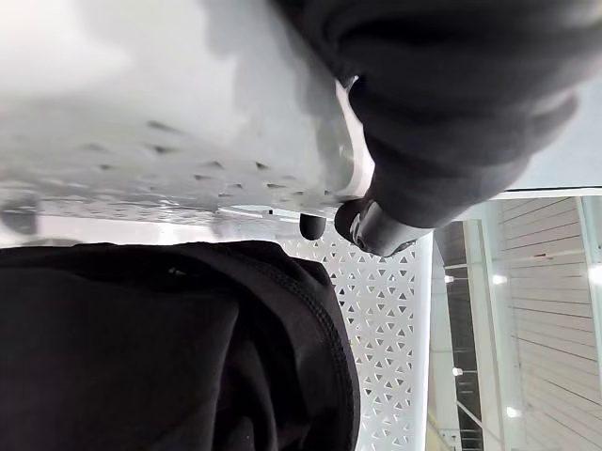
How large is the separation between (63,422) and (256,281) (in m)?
0.06

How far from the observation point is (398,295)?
8.95 inches

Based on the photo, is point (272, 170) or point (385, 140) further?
point (272, 170)

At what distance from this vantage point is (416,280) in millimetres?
222

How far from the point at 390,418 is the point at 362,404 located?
0.02 metres

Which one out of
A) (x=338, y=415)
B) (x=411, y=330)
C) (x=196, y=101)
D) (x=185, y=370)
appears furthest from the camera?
(x=411, y=330)

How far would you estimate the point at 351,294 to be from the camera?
23.5cm

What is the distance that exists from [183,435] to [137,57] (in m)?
0.08

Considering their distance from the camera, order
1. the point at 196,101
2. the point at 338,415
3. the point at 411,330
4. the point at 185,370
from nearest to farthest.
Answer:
1. the point at 196,101
2. the point at 185,370
3. the point at 338,415
4. the point at 411,330

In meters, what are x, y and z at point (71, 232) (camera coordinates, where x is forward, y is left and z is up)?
(0.184, 0.153, 0.001)

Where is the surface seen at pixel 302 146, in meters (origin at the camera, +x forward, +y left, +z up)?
(0.079, 0.002, 0.025)

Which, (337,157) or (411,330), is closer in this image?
(337,157)

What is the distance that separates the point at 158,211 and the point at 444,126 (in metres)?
0.16

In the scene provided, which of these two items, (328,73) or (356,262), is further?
(356,262)

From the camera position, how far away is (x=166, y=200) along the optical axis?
0.13m

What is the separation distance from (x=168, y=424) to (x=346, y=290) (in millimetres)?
177

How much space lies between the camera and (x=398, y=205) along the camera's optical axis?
0.257ft

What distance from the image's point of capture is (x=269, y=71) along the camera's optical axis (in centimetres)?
5.7

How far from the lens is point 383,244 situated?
0.336ft

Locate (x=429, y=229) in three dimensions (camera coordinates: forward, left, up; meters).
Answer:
(0.085, -0.036, 0.001)

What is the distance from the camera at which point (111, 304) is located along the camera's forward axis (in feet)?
0.26

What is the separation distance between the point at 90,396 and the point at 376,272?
196mm

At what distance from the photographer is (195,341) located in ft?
0.27
